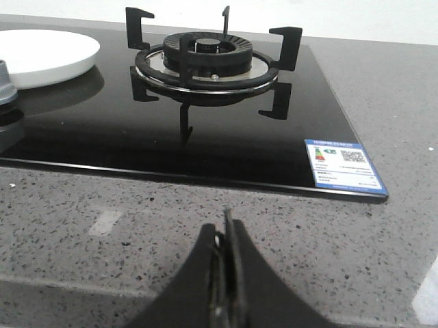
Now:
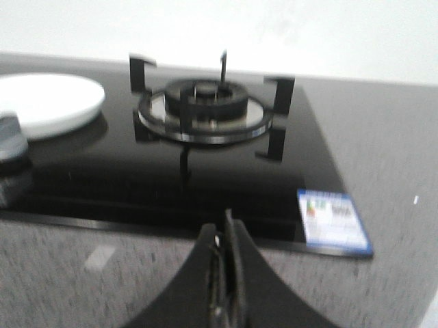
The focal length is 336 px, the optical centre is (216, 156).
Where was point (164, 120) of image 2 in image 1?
[163, 74]
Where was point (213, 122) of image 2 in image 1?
[214, 77]
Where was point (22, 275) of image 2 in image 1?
[11, 215]
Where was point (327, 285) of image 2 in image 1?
[338, 225]
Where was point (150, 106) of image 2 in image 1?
[149, 62]
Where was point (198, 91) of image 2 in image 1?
[199, 45]
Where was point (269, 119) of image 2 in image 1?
[275, 73]
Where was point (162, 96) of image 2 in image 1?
[161, 52]
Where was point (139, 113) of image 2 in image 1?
[137, 67]
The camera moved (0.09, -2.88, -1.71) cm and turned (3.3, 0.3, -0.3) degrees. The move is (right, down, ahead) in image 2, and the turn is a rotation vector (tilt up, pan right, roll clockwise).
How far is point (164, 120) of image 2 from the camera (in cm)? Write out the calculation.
Same point in image 1: (163, 74)
Lens distortion: small
Without the rotation = (163, 74) rotated by (-3.3, -0.3, 0.3) degrees = (162, 94)
Disparity in y = 94 - 120 = -26 px
Pixels from centre = 94 - 156 = -62 px
Depth = (focal length · move down - pixels from centre · move ahead) / disparity = (336 · (-2.88) - (-62) · (-1.71)) / (-26) = (-967.68 - 106.02) / (-26) = -1073.7 / (-26) = 41.3 cm
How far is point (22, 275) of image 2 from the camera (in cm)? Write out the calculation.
Same point in image 1: (11, 215)
Lens distortion: small
Without the rotation = (11, 215) rotated by (-3.3, -0.3, 0.3) degrees = (6, 234)
Disparity in y = 234 - 275 = -41 px
Pixels from centre = 234 - 156 = 78 px
Depth = (focal length · move down - pixels from centre · move ahead) / disparity = (336 · (-2.88) - 78 · (-1.71)) / (-41) = (-967.68 - (-133.38)) / (-41) = -834.3 / (-41) = 20.3 cm
